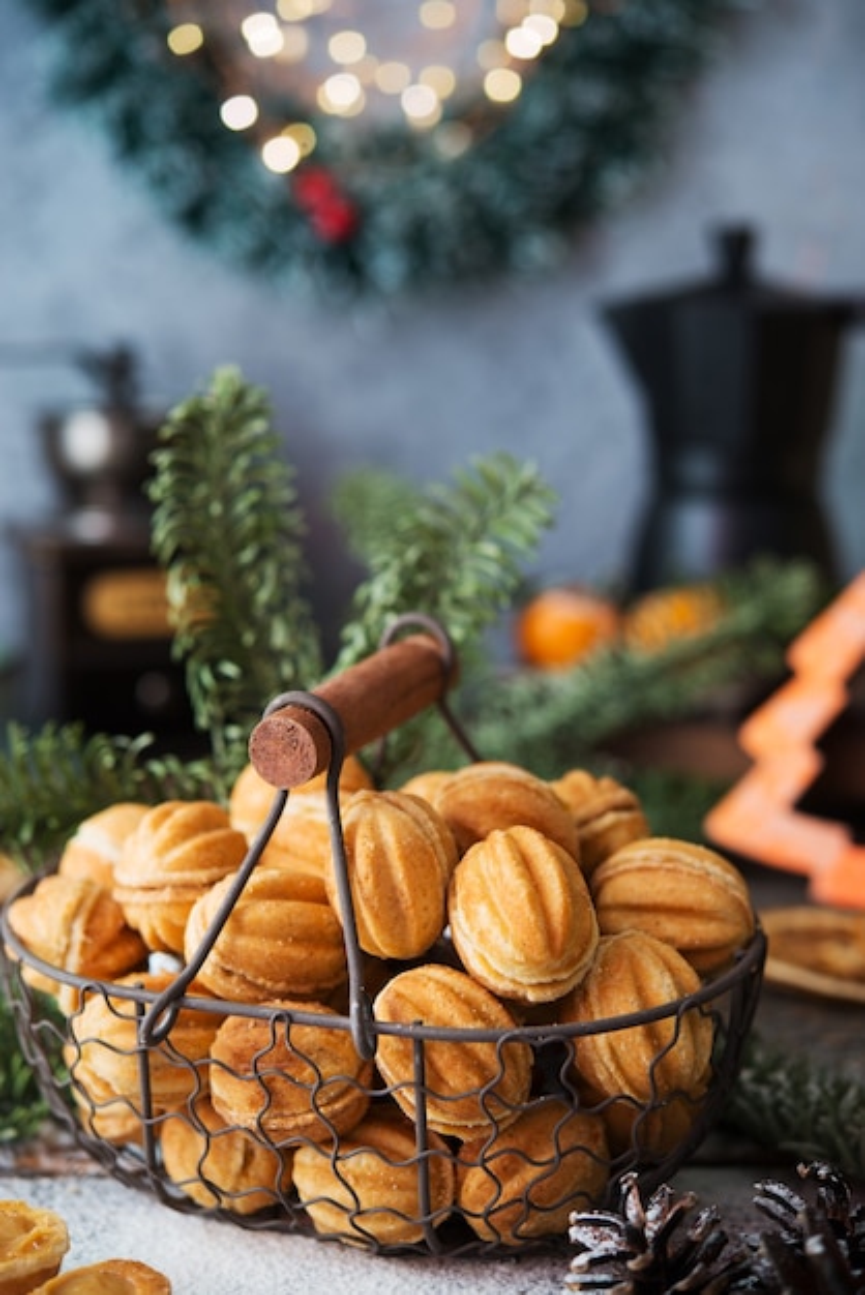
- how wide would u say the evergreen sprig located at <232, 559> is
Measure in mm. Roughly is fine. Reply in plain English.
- Roughly 41 millimetres.
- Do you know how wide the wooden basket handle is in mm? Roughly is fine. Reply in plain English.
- Just about 18 millimetres.
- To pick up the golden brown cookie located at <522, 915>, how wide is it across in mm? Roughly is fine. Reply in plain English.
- Approximately 32 millimetres.
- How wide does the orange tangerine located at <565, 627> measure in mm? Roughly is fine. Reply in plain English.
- Approximately 54 millimetres.
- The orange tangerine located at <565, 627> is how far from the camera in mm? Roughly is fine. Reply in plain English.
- Maybe 1140 millimetres.
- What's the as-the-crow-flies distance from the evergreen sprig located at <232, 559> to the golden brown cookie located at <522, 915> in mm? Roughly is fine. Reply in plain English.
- Somewhere around 190 millimetres.
